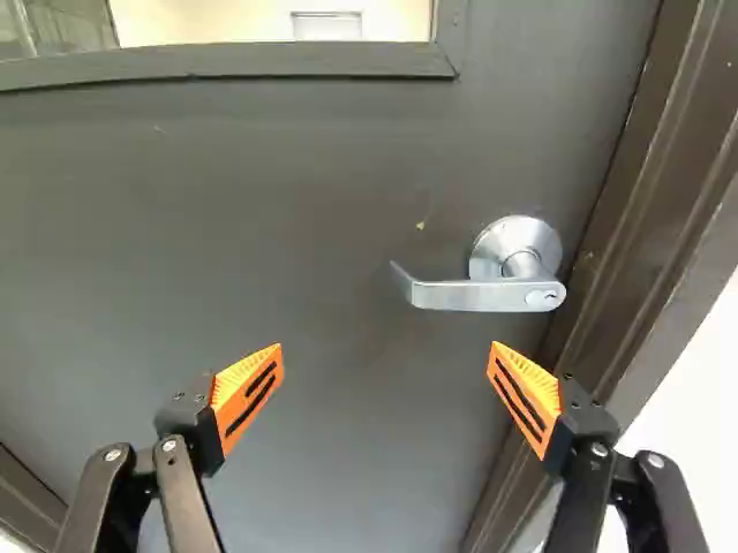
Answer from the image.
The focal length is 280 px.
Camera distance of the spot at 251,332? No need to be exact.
31 cm
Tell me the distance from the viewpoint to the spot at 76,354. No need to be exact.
34 cm
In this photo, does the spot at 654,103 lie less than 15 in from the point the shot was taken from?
yep
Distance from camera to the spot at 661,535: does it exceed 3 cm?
yep
